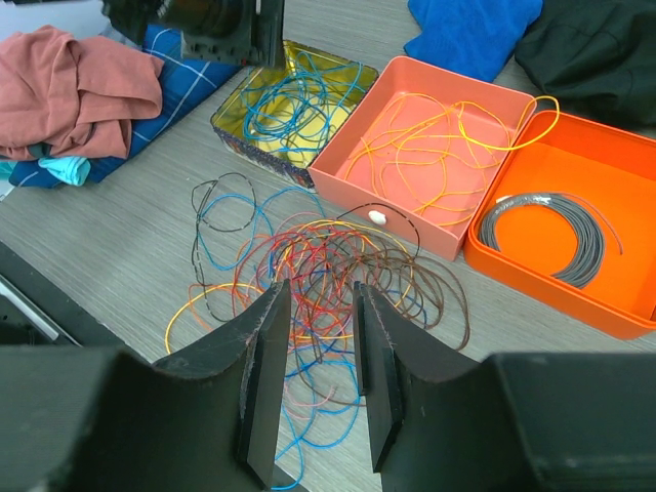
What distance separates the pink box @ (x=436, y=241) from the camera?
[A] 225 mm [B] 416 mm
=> [B]
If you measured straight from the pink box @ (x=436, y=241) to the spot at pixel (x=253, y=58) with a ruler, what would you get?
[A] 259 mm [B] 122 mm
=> [A]
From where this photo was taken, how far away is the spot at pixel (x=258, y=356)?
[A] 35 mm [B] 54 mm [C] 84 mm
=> [C]
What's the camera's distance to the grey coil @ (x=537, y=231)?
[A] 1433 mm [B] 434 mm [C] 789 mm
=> [B]
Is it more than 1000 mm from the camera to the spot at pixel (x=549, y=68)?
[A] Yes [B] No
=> [B]
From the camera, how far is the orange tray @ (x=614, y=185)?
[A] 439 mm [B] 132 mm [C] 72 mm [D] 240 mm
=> [A]
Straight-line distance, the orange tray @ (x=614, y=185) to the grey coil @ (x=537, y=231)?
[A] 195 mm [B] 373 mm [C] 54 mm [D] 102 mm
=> [D]
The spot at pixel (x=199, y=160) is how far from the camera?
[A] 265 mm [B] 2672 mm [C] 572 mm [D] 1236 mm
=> [C]
